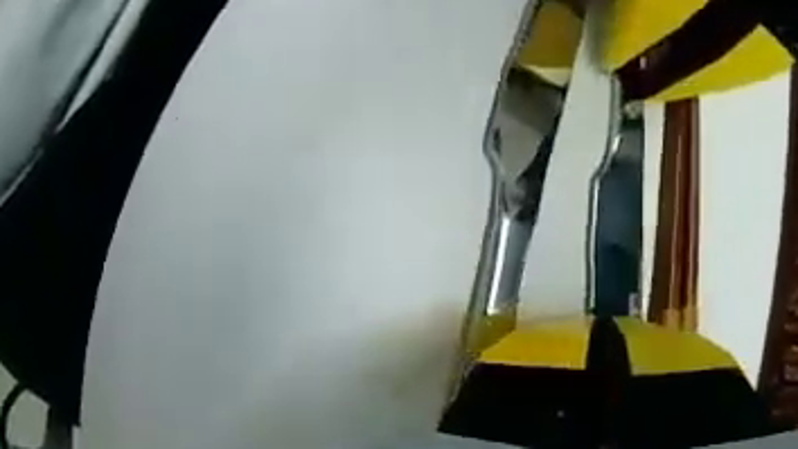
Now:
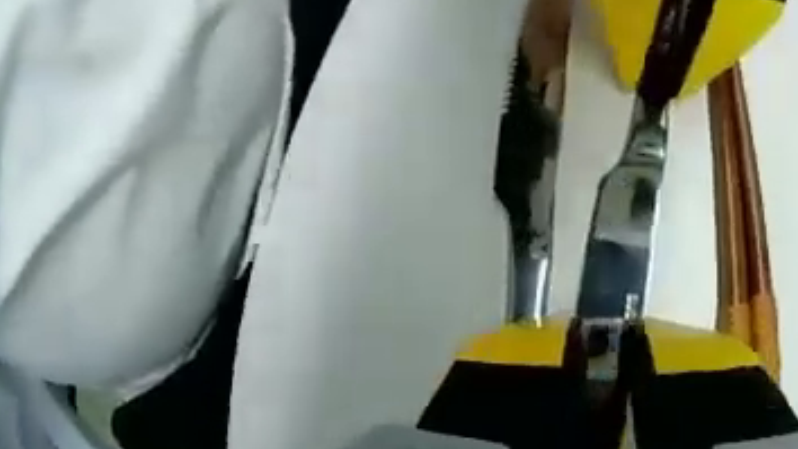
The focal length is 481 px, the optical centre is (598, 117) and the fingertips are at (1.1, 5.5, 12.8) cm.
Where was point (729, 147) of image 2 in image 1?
[680, 160]
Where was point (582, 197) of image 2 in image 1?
[561, 173]
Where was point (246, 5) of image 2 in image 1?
out of view
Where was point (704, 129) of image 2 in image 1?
[658, 134]
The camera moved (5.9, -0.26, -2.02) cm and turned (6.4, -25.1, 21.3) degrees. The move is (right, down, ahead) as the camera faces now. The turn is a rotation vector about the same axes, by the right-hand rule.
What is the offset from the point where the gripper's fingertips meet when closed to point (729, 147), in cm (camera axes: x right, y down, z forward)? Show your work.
In image 1: (680, 160)
Lens distortion: small
With the camera's turn undone = (680, 160) rotated by (-6.4, 25.1, -21.3) degrees = (955, 144)
Shift in x = 955 − 729 = 226 px
Pixels from centre = 955 − 598 = 357 px
Depth = (focal length × move right − pixels from centre × move ahead) ÷ shift = (481 × 5.9 − 357 × (-2.02)) ÷ 226 = (2837.9 − (-721.14)) ÷ 226 = 3559.04 ÷ 226 = 15.7 cm
Right of the camera = (x − centre x) × depth ÷ focal length = (729 − 598) × 15.7 ÷ 481 = 4.3 cm
Down from the camera = (y − centre y) × depth ÷ focal length = (147 − 117) × 15.7 ÷ 481 = 1.0 cm
From the fingertips = (right, down, depth) − fingertips = (4.3, 1.0, 15.7) − (1.1, 5.5, 12.8) = (3.2, -4.5, 2.9) cm
Between the fingers? no
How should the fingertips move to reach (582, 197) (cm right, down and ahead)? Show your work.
In image 1: (561, 173)
Lens distortion: small
With the camera's turn undone = (561, 173) rotated by (-6.4, 25.1, -21.3) degrees = (813, 203)
Shift in x = 813 − 582 = 231 px
Pixels from centre = 813 − 598 = 215 px
Depth = (focal length × move right − pixels from centre × move ahead) ÷ shift = (481 × 5.9 − 215 × (-2.02)) ÷ 231 = (2837.9 − (-434.3)) ÷ 231 = 3272.2 ÷ 231 = 14.2 cm
Right of the camera = (x − centre x) × depth ÷ focal length = (582 − 598) × 14.2 ÷ 481 = -0.5 cm
Down from the camera = (y − centre y) × depth ÷ focal length = (197 − 117) × 14.2 ÷ 481 = 2.4 cm
From the fingertips = (right, down, depth) − fingertips = (-0.5, 2.4, 14.2) − (1.1, 5.5, 12.8) = (-1.6, -3.1, 1.4) cm
Between the fingers? no
